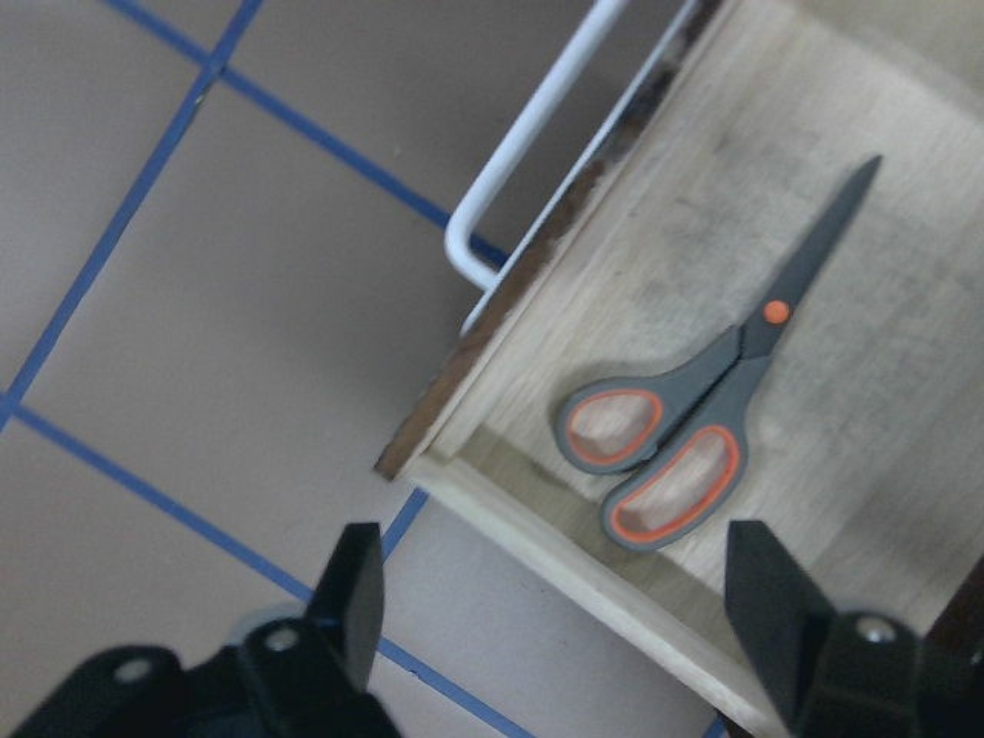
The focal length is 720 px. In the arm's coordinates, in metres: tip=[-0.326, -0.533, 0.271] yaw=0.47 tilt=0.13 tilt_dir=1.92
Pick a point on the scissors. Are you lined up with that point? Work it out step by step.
Scissors: at (671, 426)
Spot straight below the gripper: (533, 425)
Error right in the image ≈ 0.058 m
Error up in the image ≈ 0.000 m
Image right, in the arm's axes = (cos(yaw), sin(yaw)) = (cos(0.47), sin(0.47)) = (0.892, 0.453)
Image up, in the arm's axes = (-sin(yaw), cos(yaw)) = (-0.453, 0.892)
Move = error right * image right + error up * image up = 0.058 * (0.892, 0.453) + 0.000 * (-0.453, 0.892) = (0.052, 0.026) m
Goal = tip + move = (-0.326, -0.533) + (0.052, 0.026) = (-0.274, -0.507) m
Length of the move = sqrt(0.052^2 + 0.026^2) = 0.058 m
Lined up (within 0.02 m)? 0.058 >= 0.02, so no
